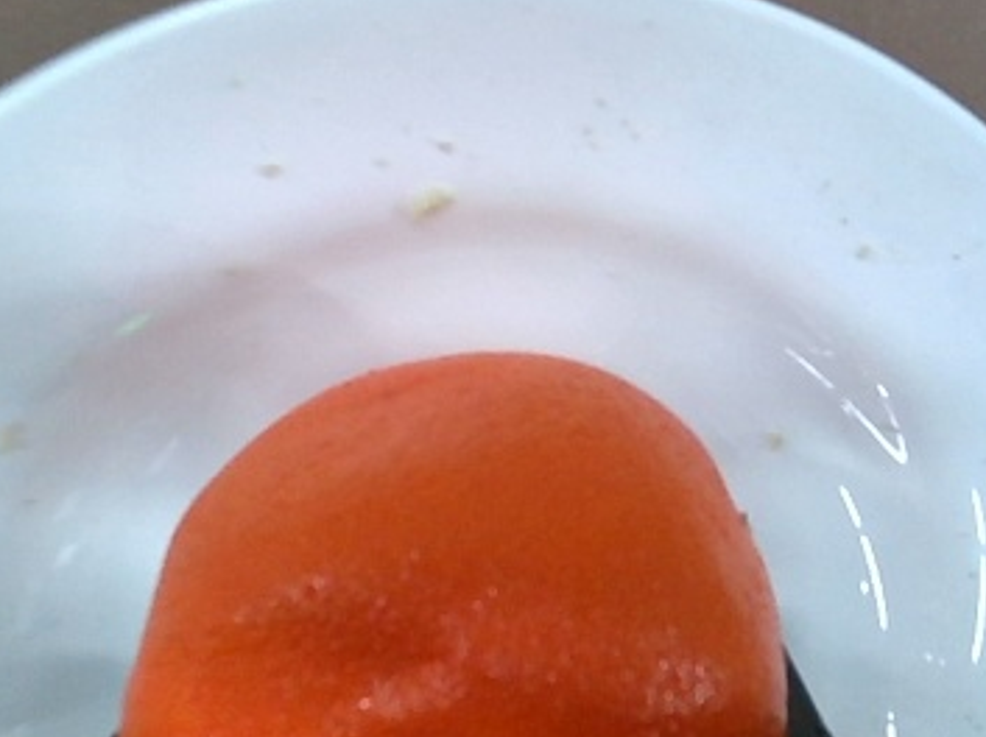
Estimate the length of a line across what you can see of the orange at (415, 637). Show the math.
Physical span ≈ 6.8 cm
Edges: (143, 637), (783, 637)
Span in pixels = 783 - 143 = 640 px
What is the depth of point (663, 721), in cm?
10.2
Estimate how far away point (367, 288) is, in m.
0.159
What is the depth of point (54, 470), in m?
0.157
